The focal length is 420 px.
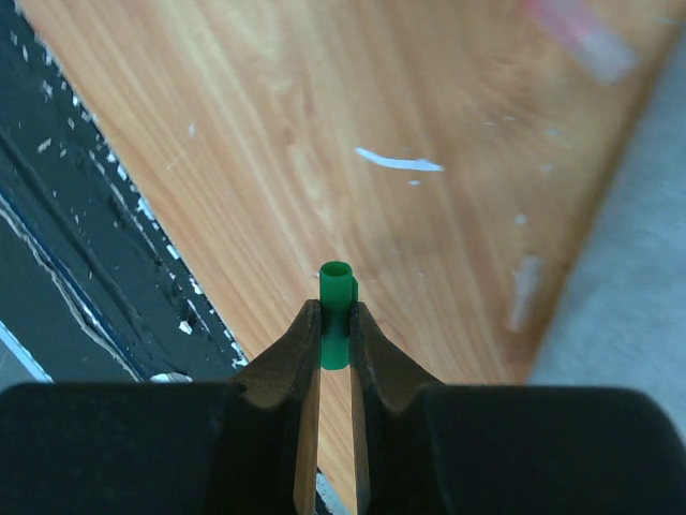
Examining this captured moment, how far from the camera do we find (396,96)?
0.155 m

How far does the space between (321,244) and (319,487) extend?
16.0 centimetres

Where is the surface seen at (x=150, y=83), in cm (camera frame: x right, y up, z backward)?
(-7.6, 6.9, -16.5)

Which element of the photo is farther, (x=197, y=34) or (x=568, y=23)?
(x=197, y=34)

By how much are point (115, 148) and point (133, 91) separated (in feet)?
0.087

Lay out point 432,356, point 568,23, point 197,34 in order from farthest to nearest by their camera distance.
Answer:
point 432,356 → point 197,34 → point 568,23

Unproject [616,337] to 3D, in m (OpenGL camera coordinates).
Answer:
(0.101, -0.030, -0.151)

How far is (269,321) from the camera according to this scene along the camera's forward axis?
205mm

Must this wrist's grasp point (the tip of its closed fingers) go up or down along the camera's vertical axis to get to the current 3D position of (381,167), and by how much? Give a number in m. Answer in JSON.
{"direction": "up", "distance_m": 0.054}

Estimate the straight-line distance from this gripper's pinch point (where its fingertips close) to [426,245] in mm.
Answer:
57

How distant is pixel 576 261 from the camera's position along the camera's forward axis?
0.157 meters

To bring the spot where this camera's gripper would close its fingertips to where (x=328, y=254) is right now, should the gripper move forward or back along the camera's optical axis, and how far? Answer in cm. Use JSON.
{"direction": "forward", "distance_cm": 3.6}

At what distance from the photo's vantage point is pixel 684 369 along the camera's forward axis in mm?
150

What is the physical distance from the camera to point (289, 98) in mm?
161

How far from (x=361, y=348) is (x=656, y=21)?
0.143 metres

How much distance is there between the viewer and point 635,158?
13.7cm

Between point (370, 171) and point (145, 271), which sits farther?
point (145, 271)

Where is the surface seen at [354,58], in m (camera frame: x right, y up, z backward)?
(0.005, 0.072, -0.152)

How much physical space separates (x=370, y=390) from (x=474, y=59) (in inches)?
4.95

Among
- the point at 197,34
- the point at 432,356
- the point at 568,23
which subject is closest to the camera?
the point at 568,23

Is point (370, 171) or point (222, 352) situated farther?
point (222, 352)

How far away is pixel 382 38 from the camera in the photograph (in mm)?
148

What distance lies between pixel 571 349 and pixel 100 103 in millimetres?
213

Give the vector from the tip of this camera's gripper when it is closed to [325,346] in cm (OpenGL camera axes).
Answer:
(0.1, -1.2, 0.6)

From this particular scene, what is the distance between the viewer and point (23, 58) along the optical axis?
0.552 ft

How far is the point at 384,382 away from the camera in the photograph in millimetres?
78

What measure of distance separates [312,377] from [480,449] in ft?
0.212
